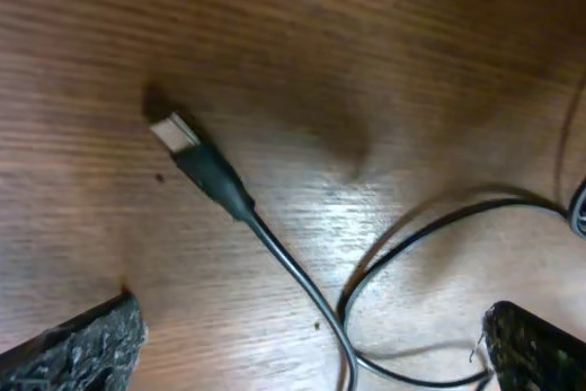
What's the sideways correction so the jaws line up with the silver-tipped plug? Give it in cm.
Left by 3.1 centimetres
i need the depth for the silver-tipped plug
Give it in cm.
7.8 centimetres
